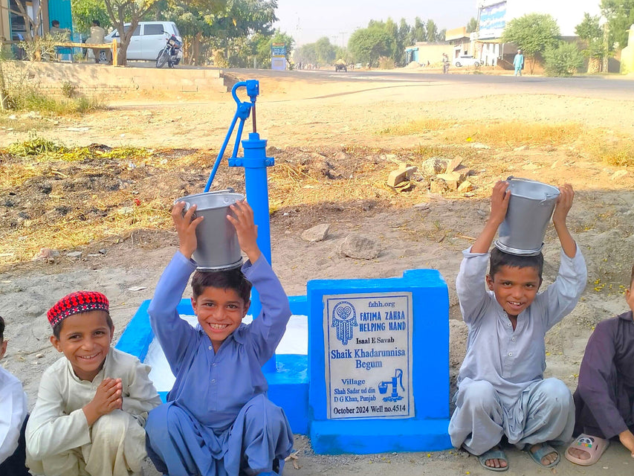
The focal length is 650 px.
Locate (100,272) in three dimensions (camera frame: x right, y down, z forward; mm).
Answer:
(-1839, 294, 5548)

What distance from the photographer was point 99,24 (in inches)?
1408

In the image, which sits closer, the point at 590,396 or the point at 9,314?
the point at 590,396

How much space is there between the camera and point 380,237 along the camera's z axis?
246 inches

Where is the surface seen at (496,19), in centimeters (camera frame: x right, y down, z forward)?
(1710, -2073, 6268)

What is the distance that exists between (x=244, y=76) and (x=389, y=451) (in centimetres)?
2379

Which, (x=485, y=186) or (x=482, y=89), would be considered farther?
(x=482, y=89)

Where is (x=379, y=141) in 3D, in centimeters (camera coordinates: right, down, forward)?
(106, -164, 1117)

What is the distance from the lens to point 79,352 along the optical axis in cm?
239

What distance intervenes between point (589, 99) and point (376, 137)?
19.4 feet

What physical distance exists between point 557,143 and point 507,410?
27.0 ft

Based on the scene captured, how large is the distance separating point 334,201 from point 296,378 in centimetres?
479

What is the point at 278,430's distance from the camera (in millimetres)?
2459

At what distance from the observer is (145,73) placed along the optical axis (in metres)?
18.6

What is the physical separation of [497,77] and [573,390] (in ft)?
96.9

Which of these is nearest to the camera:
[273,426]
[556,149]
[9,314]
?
[273,426]

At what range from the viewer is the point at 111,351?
2.52 metres

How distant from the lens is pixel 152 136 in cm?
1229

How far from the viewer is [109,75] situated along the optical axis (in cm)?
1817

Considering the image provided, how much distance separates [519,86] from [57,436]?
22.0m

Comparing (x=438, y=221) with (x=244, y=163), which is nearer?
(x=244, y=163)

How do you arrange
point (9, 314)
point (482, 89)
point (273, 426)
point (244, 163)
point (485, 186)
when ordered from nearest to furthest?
point (273, 426), point (244, 163), point (9, 314), point (485, 186), point (482, 89)

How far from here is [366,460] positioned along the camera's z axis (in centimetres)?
280
